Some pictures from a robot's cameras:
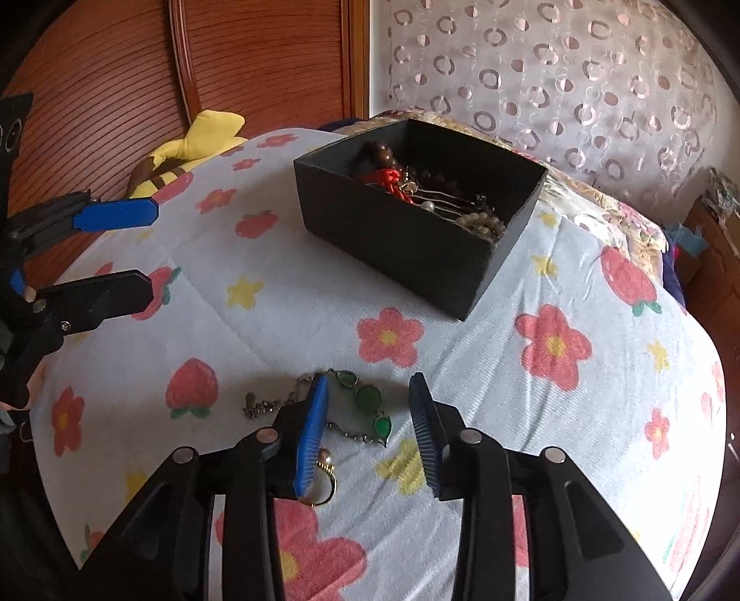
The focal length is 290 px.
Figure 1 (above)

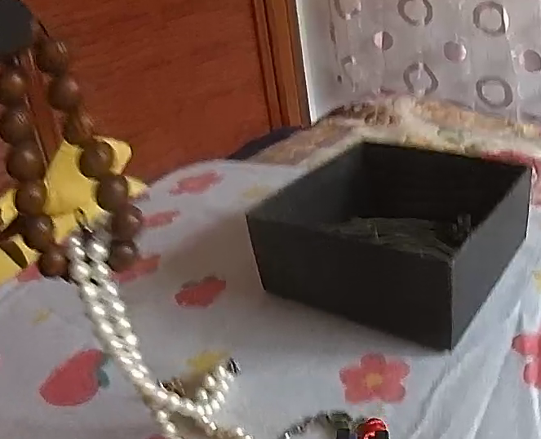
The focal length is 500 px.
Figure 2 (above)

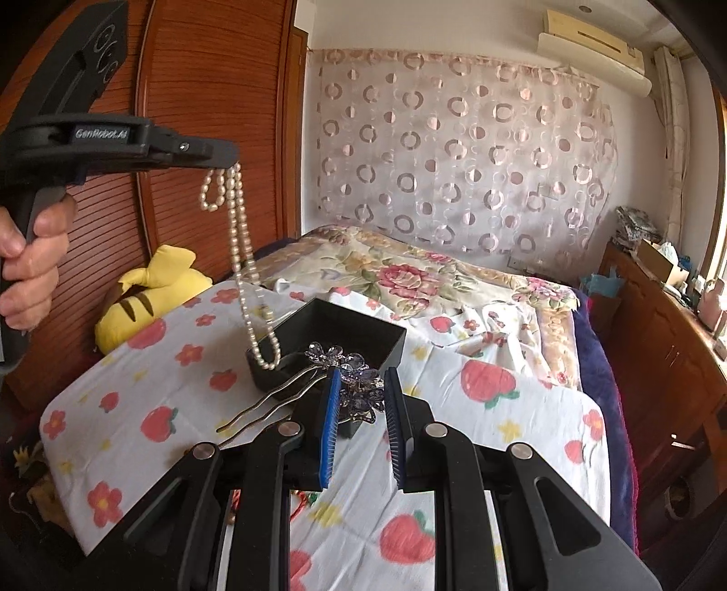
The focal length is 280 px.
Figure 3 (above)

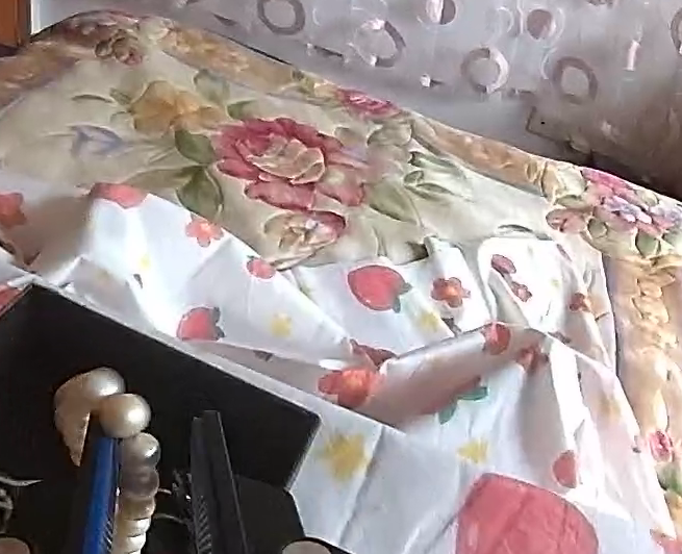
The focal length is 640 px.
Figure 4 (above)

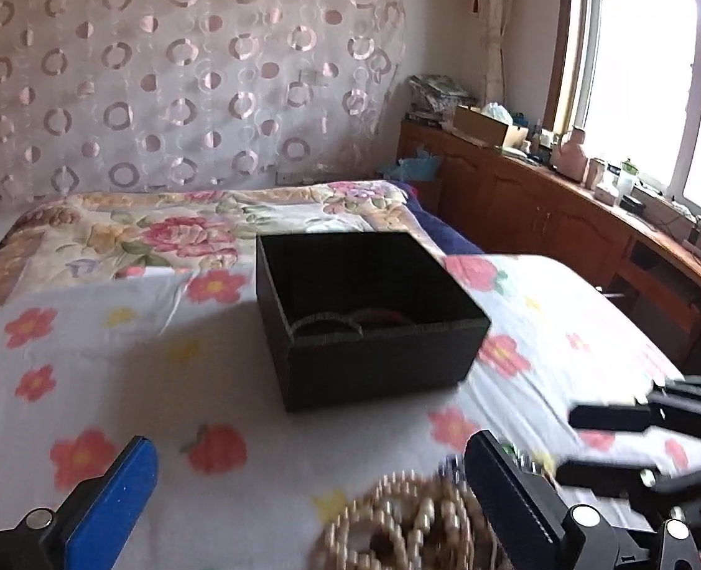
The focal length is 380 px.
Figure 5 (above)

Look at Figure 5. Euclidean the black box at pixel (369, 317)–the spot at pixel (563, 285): 297 millimeters.
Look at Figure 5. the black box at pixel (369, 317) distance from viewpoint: 294 millimeters.
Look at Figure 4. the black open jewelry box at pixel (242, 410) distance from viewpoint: 230 millimeters.
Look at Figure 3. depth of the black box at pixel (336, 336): 363 millimeters.
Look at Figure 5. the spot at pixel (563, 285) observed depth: 437 millimeters.
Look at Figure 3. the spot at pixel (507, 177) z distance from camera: 1591 millimeters.
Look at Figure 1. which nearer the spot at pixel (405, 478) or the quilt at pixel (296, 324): The spot at pixel (405, 478).
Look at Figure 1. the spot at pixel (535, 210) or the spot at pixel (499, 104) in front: The spot at pixel (535, 210).
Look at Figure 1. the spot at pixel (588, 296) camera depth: 163 millimeters.
